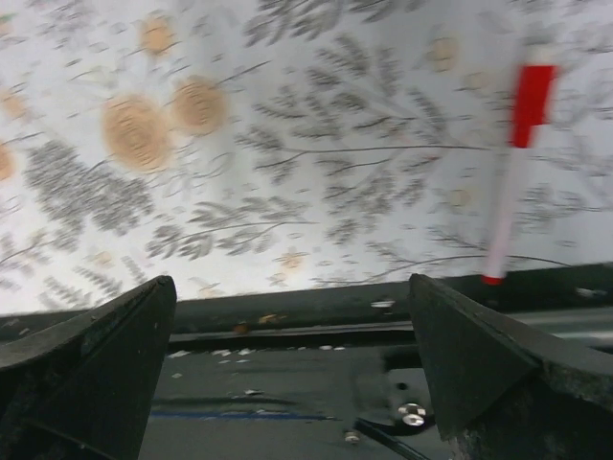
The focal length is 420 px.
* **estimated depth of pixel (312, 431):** 0.29 metres.
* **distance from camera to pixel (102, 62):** 0.21 metres.
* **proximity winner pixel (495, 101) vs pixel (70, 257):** Pixel (495, 101).
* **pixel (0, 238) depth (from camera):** 0.28 metres.
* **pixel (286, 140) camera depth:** 0.21 metres.
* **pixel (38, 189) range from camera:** 0.25 metres.
